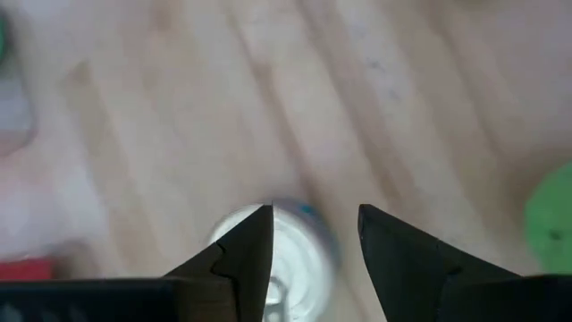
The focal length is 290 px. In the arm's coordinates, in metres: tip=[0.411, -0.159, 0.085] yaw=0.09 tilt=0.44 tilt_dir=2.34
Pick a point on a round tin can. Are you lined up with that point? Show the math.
Round tin can: pixel (305, 255)
Going straight down, the gripper lands at: (341, 191)
Offset right in the image ≈ -0.022 m
Offset up in the image ≈ -0.039 m
Image right, in the arm's axes = (cos(yaw), sin(yaw)) = (cos(0.09), sin(0.09)) = (0.996, 0.090)
Image up, in the arm's axes = (-sin(yaw), cos(yaw)) = (-0.090, 0.996)
Move = offset right × image right + offset up × image up = -0.022 × (0.996, 0.090) + (-0.039) × (-0.090, 0.996) = (-0.018, -0.041) m
Goal = tip + move = (0.411, -0.159) + (-0.018, -0.041) = (0.393, -0.200) m
Distance to move = √((-0.018)² + (-0.041)²) = 0.045 m
Lined up (within 0.02 m)? 0.045 ≥ 0.02, so no
